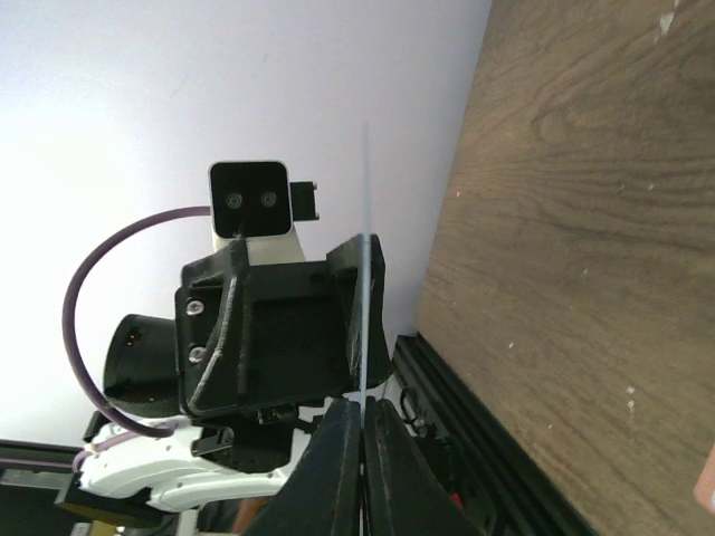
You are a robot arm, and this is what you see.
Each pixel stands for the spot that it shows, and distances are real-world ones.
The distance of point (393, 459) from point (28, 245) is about 29.8 in.
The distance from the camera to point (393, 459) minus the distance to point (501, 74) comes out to -18.3 in.
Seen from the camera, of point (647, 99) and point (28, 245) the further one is point (28, 245).
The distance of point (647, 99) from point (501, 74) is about 10.6 in.
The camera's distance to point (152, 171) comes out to 25.3 in.
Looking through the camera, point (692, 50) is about 10.5 in away.
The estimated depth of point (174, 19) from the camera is 24.0 in.
